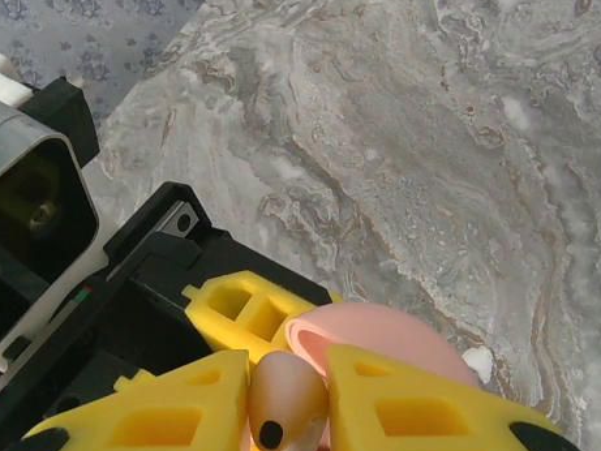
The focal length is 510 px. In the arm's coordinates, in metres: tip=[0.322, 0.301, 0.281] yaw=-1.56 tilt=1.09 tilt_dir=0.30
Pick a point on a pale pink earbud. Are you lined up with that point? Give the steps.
Pale pink earbud: pixel (283, 402)
Spot straight below the gripper: (287, 370)
Offset right in the picture ~ 0.004 m
Offset up in the picture ~ -0.006 m
Picture right, in the arm's axes = (cos(yaw), sin(yaw)) = (cos(-1.56), sin(-1.56)) = (0.011, -1.000)
Picture up, in the arm's axes = (-sin(yaw), cos(yaw)) = (1.000, 0.011)
Move = offset right * picture right + offset up * picture up = 0.004 * (0.011, -1.000) + (-0.006) * (1.000, 0.011) = (-0.006, -0.004) m
Goal = tip + move = (0.322, 0.301) + (-0.006, -0.004) = (0.316, 0.297) m
Distance to move = sqrt((-0.006)**2 + (-0.004)**2) = 0.007 m
Lined up (within 0.02 m)? 0.007 < 0.02, so yes
